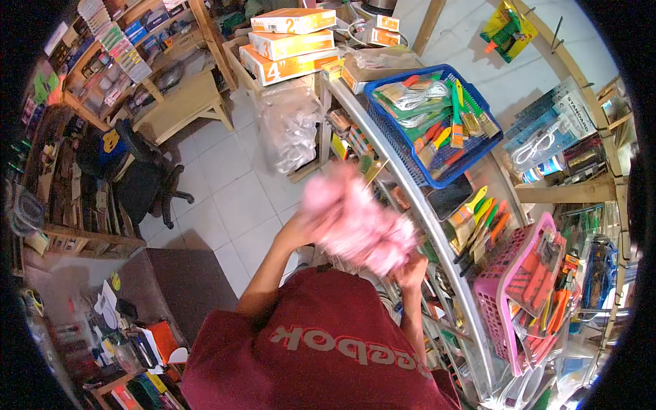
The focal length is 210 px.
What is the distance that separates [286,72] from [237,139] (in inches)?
51.75

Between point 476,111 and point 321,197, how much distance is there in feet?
1.757

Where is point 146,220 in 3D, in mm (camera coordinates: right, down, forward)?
(-1486, 126, 1255)

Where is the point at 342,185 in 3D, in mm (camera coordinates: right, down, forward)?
(20, -23, 246)

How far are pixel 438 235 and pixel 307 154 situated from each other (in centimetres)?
56.8

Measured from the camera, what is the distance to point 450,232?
43.1 cm

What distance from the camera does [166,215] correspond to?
4.551 feet

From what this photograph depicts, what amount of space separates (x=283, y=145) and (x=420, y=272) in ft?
2.045

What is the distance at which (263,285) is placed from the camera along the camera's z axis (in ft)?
1.125

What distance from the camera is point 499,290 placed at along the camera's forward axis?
0.281m

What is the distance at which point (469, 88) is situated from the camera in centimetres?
42.3

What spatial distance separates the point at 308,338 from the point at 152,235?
1.819 meters

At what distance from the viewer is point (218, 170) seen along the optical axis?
5.062 feet

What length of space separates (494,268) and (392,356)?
0.362 meters

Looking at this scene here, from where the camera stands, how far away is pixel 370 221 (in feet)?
0.882

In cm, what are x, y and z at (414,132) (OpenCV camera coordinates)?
(19.9, -16.5, 42.3)

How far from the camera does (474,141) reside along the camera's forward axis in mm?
462

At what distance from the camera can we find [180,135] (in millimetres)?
1489
